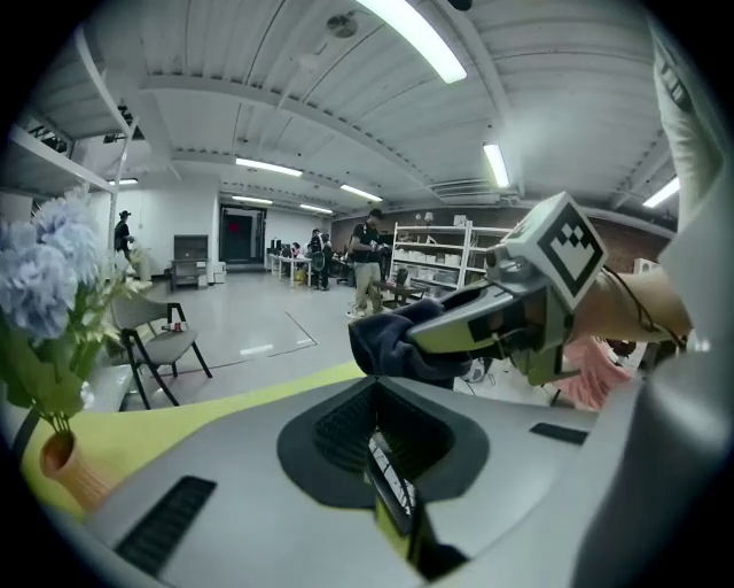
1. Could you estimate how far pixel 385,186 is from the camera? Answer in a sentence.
The camera's distance to pixel 385,186 comes out to 4.12 m.
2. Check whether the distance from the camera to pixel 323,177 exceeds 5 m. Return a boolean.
false
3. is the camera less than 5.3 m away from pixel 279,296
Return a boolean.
true
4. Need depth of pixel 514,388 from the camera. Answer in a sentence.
The camera depth at pixel 514,388 is 1.29 m.
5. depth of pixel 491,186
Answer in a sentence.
From the look of it, pixel 491,186 is 2.78 m from the camera.
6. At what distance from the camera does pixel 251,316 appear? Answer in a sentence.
Pixel 251,316 is at a depth of 2.34 m.
